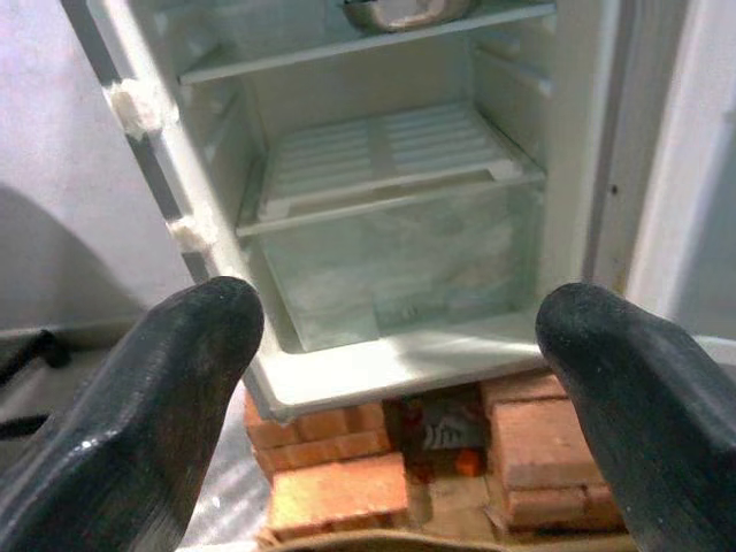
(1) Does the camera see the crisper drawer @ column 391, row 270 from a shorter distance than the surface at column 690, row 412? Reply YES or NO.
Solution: NO
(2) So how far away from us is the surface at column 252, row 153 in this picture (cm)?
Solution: Approximately 71.5 centimeters.
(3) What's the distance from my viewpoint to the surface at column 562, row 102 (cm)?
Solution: Roughly 50.6 centimeters.
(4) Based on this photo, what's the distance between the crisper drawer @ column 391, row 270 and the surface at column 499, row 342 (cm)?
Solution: It comes to 19.0 centimeters.
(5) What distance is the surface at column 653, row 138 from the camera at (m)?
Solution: Roughly 0.404 meters.
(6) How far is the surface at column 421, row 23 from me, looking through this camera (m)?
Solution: It's about 0.461 meters away.
